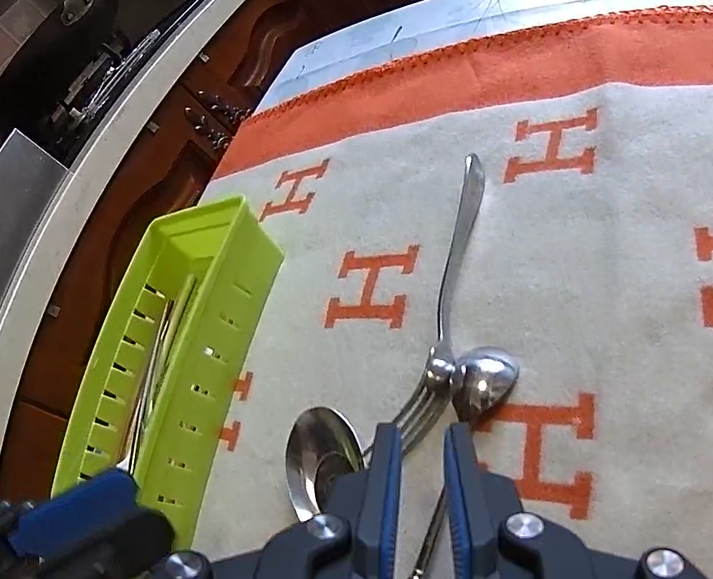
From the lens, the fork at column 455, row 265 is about 0.204 metres away.
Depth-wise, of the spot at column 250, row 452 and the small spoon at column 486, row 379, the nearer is the small spoon at column 486, row 379.
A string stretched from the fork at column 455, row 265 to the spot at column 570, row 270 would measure 0.052 metres.
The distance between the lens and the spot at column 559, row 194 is 0.194 metres.
